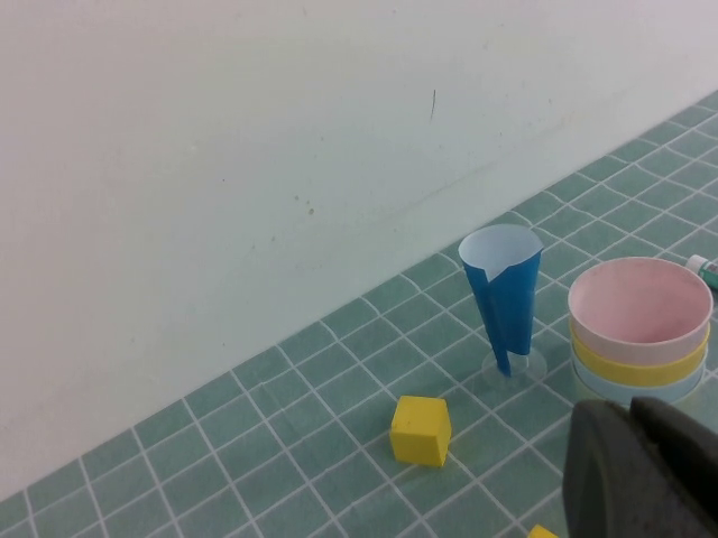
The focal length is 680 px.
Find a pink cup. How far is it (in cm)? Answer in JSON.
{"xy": [626, 324], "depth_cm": 45.3}
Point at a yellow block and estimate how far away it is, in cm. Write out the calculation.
Location: (420, 434)
Edges: (416, 463), (425, 397)
Size in pixels = √((425 - 416)² + (463 - 397)²) = 67 px
Physical size ≈ 5.0 cm
Distance = focal length · physical size / size in pixels = 680 · 5.0 / 67 = 50.7 cm
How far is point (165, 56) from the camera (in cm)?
50.1
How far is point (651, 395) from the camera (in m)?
0.42
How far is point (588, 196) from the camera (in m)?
0.76
